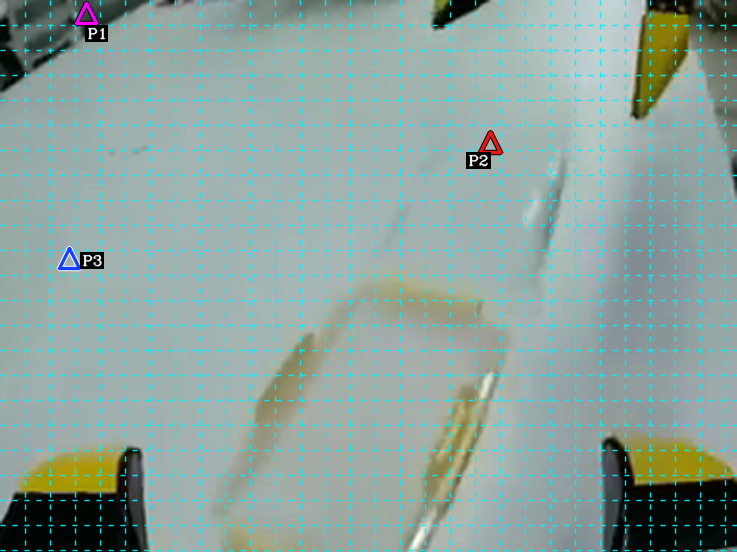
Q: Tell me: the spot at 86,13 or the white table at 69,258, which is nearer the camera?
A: white table at 69,258
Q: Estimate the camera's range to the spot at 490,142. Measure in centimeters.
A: 44.8
